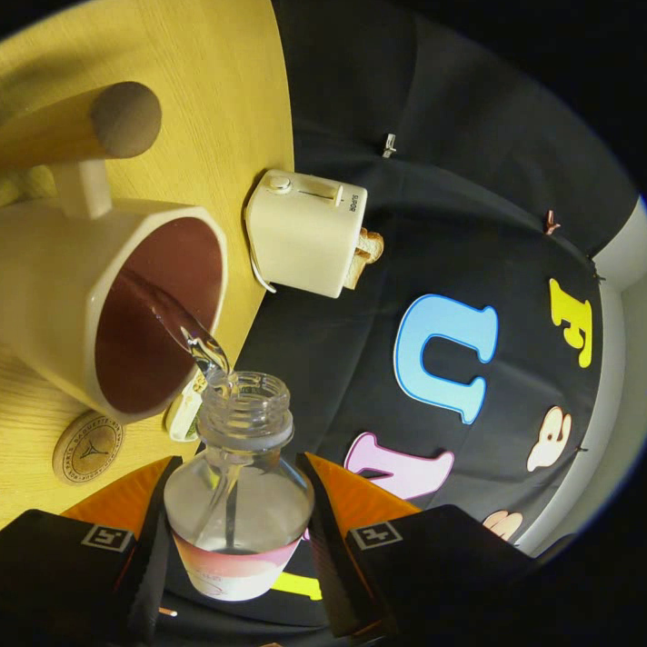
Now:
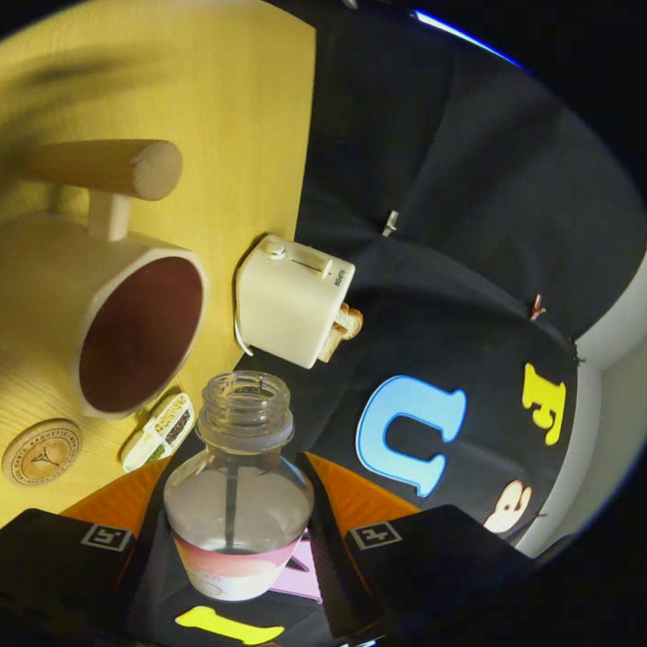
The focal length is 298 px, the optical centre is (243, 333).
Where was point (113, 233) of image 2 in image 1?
[94, 208]
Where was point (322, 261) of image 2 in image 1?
[331, 188]
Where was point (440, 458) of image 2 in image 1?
[479, 381]
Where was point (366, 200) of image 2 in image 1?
[359, 125]
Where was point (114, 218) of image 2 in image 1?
[90, 189]
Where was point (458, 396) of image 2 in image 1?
[489, 314]
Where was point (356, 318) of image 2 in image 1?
[377, 241]
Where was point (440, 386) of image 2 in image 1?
[469, 304]
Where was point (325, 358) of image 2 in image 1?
[351, 285]
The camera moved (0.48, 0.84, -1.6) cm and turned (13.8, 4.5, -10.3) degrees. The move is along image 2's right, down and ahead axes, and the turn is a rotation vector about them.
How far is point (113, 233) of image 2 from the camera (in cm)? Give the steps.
In image 1: (94, 208)
Lens distortion: too large to triangulate
Estimated depth: about 7.7 cm
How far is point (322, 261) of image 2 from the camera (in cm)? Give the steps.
In image 1: (331, 188)
Lens distortion: too large to triangulate
Estimated depth: about 41.1 cm
